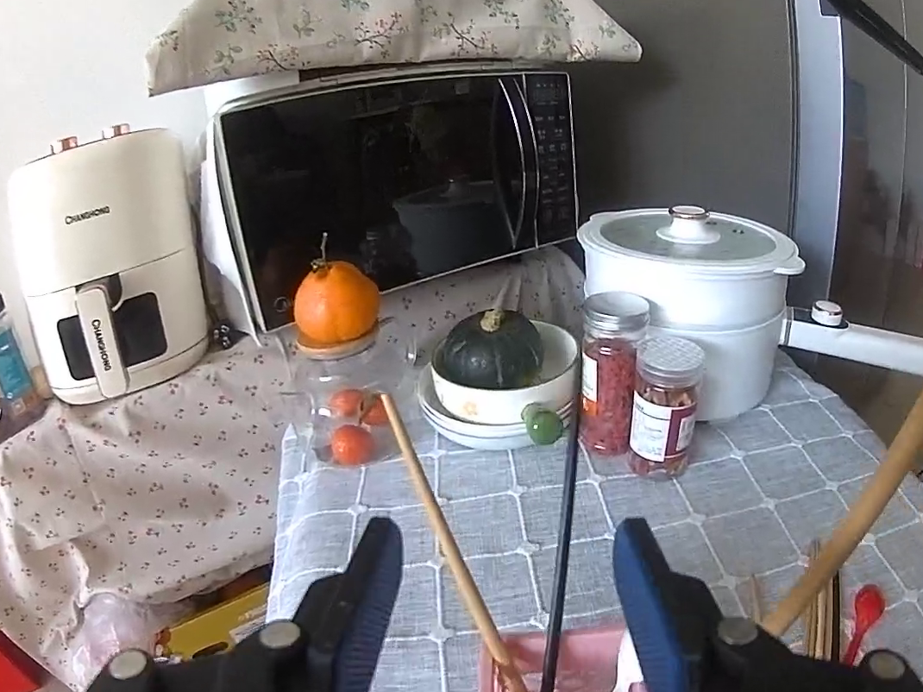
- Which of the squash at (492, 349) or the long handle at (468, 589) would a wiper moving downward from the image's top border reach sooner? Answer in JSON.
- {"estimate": "the squash"}
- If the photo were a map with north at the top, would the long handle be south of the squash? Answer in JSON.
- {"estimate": "yes"}
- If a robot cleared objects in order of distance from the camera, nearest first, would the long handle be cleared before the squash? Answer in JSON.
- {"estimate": "yes"}
